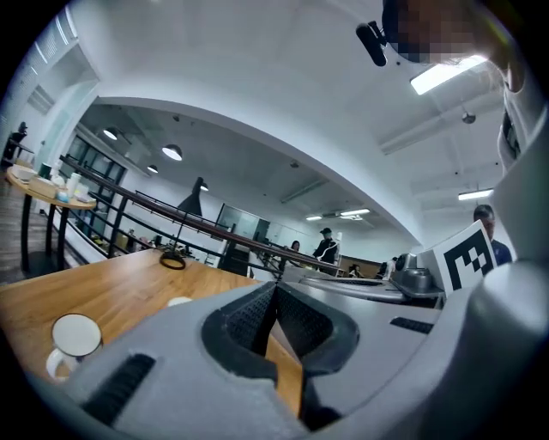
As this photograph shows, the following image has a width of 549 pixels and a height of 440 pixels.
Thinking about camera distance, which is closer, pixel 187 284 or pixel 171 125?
pixel 187 284

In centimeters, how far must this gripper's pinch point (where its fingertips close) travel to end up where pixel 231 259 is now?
118.7

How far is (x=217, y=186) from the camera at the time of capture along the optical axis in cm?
595.1

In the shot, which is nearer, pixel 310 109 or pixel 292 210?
pixel 310 109

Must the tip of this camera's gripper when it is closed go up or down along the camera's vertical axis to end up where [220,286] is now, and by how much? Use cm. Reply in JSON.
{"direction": "down", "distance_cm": 27.9}

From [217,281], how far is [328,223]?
6264mm

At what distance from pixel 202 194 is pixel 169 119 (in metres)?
3.889

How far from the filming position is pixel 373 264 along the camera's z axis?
3939mm

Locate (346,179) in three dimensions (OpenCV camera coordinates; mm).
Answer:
(979, -551, 1603)

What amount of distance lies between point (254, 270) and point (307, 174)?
397.2 cm

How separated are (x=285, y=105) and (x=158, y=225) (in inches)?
281.08

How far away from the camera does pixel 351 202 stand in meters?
4.528

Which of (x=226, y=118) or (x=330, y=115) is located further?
(x=330, y=115)

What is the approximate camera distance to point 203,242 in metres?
5.914

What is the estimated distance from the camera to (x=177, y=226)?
5.513 meters

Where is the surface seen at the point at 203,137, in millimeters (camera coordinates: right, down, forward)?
(-2244, -2613, 3411)

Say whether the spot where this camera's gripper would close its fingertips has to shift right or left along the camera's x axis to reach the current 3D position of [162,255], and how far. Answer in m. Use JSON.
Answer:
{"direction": "left", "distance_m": 0.612}

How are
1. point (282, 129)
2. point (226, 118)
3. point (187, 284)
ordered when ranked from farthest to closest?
point (282, 129) → point (226, 118) → point (187, 284)

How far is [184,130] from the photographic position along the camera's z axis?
10.271 feet

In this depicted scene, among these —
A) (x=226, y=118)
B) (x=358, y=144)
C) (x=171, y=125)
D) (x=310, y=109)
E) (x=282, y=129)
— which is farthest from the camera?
(x=171, y=125)

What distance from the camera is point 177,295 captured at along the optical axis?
35.5cm

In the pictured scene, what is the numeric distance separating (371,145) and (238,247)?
6.597 meters

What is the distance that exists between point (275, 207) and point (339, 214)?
10.376 feet

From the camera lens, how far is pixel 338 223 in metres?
5.857

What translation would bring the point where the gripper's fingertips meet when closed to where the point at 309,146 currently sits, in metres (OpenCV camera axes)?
(0.429, -0.971, 1.370)

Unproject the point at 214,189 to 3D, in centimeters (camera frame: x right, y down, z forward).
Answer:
(-296.2, -146.7, 593.9)

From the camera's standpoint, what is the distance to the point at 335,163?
158.9cm
